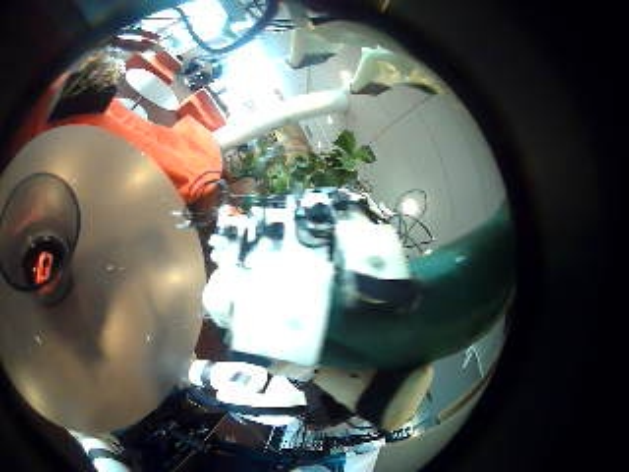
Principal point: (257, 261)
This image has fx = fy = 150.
Order the surface at (185,248) and the surface at (203,335) by distance to the camera: which is closest?
the surface at (185,248)
I want to know how far the surface at (337,260) is from the camera. Measure in cm.
4.7 cm or so.
The surface at (191,144) closer than 300 cm to the lens? True or false?
true
In terms of depth, which comes first from the camera: the surface at (181,231) or the surface at (341,321)?
Looks like the surface at (341,321).
I need the actual distance from the surface at (185,248) to the surface at (181,231), not the on-screen one. Measure in cm.
Roughly 7.7 cm in a straight line.
